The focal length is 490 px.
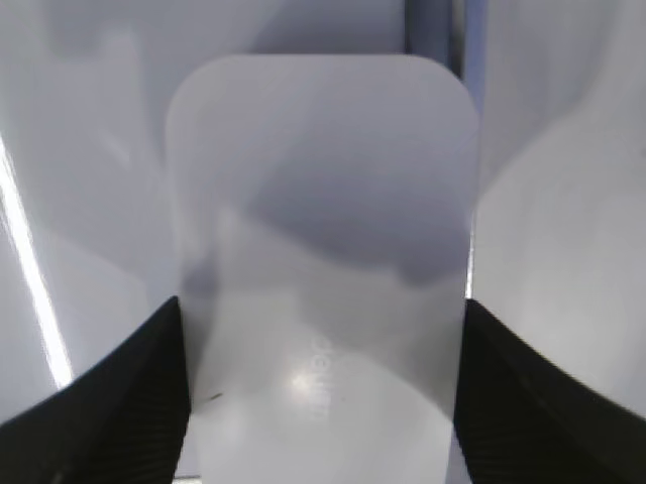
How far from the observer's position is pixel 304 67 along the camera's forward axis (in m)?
0.098

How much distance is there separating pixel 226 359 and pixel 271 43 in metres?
0.075

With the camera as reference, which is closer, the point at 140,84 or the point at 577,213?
the point at 140,84

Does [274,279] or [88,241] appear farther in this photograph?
[88,241]

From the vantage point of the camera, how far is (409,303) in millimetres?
109

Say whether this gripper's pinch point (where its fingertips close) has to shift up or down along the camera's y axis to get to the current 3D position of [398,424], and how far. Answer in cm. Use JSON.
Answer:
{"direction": "down", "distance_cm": 2.2}

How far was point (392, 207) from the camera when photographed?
103mm

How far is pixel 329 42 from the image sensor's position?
118mm

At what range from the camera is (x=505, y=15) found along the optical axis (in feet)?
0.407

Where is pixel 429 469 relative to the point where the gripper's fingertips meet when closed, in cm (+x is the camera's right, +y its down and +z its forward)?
(2.7, 3.5, 0.2)

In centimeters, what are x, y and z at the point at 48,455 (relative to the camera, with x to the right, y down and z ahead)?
(-3.4, 2.9, 6.2)

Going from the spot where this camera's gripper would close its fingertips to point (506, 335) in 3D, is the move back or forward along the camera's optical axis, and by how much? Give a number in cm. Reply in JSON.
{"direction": "back", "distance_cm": 2.5}

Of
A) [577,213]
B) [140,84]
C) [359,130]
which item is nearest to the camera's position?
[359,130]

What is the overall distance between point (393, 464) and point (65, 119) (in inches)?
4.72

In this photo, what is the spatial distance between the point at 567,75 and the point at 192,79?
95mm

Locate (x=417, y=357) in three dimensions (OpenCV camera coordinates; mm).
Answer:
(21, 30, 113)

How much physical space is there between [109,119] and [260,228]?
0.055m

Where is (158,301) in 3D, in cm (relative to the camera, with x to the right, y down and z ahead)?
(-5.0, 2.4, 14.9)

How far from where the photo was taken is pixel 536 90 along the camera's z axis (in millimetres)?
131

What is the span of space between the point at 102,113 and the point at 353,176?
0.230ft

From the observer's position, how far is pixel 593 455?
0.061 metres

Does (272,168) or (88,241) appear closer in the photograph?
(272,168)

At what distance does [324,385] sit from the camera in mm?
116

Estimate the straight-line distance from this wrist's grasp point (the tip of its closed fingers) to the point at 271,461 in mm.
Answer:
35

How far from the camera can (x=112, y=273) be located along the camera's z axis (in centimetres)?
14.5

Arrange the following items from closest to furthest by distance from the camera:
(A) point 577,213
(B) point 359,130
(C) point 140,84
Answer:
(B) point 359,130 → (C) point 140,84 → (A) point 577,213

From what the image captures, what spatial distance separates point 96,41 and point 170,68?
0.059ft
